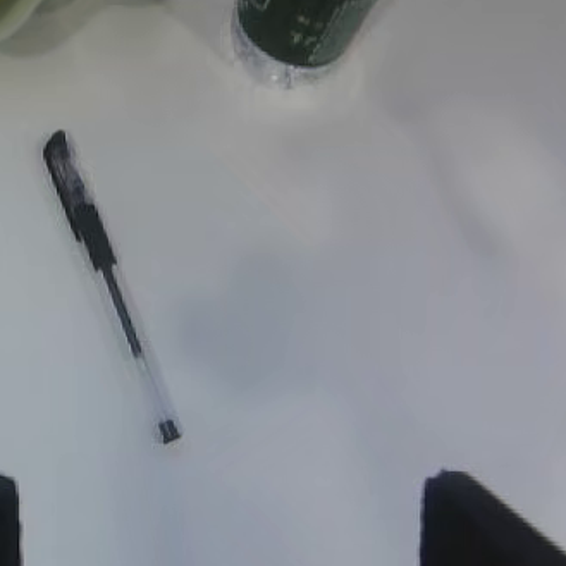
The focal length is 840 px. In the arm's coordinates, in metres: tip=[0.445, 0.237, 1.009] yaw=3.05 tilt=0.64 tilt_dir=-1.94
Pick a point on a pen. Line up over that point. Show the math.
Pen: pixel (81, 214)
Spot straight below the gripper: (97, 525)
Error right in the picture: about -0.013 m
Error up in the picture: about 0.135 m
Picture right, in the arm's axes = (cos(yaw), sin(yaw)) = (cos(3.05), sin(3.05)) = (-0.996, 0.091)
Picture up, in the arm's axes = (-sin(yaw), cos(yaw)) = (-0.091, -0.996)
Move = error right * picture right + error up * picture up = -0.013 * (-0.996, 0.091) + 0.135 * (-0.091, -0.996) = (0.001, -0.136) m
Target = tip + move = (0.445, 0.237) + (0.001, -0.136) = (0.446, 0.101) m
Distance to move = sqrt(0.001^2 + (-0.136)^2) = 0.136 m
Lined up to begin with (within 0.02 m)? 0.136 >= 0.02, so no
